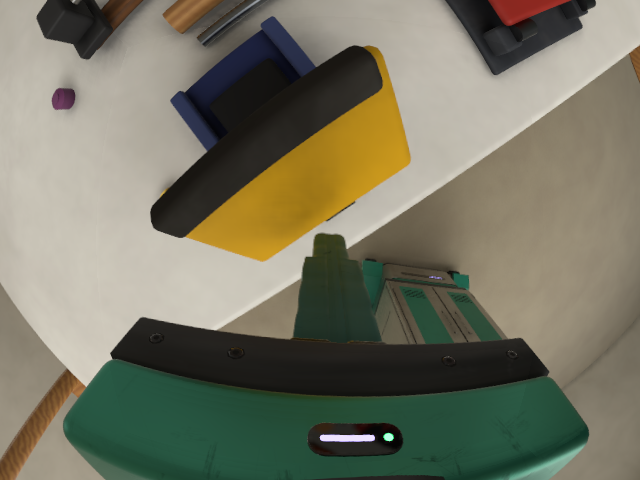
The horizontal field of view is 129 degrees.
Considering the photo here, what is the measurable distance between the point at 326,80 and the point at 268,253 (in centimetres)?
16.0

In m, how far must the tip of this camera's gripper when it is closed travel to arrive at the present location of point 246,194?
0.075

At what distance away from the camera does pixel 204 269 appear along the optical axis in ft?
1.108

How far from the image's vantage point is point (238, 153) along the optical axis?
0.392 feet

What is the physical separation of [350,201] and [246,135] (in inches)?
4.92

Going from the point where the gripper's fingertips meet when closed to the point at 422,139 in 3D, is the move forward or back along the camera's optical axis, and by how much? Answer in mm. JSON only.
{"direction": "forward", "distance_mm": 72}

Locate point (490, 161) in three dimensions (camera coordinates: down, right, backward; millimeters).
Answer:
(-367, 798, -1134)

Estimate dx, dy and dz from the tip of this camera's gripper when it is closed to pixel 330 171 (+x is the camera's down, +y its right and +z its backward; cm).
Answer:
(-5.1, 0.1, 2.7)

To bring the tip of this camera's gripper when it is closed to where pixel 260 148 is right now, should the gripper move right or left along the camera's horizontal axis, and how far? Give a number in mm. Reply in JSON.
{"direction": "left", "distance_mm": 33}

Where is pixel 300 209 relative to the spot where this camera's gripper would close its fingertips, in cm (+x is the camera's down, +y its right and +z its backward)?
(-2.9, -2.0, 0.4)

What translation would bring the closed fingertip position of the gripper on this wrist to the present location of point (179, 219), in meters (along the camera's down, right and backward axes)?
(-0.017, -0.079, 0.074)

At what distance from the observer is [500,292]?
1.395 meters

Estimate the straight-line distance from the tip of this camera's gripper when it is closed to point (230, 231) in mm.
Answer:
71

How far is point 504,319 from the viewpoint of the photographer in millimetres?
1471

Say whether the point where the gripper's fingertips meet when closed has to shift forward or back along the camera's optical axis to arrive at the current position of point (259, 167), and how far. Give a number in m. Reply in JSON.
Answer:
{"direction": "back", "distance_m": 0.076}

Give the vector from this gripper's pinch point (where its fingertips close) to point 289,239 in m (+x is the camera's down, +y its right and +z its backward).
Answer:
(-0.007, -0.031, -0.027)

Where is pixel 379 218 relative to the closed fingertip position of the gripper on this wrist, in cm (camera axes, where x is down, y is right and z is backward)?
(-3.1, 6.1, -10.5)

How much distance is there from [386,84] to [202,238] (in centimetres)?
14.7

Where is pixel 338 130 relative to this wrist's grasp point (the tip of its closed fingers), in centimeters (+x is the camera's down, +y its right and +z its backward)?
(-6.8, 0.4, 5.7)

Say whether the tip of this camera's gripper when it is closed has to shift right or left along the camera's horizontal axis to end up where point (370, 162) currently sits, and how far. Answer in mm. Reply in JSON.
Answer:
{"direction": "right", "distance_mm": 29}
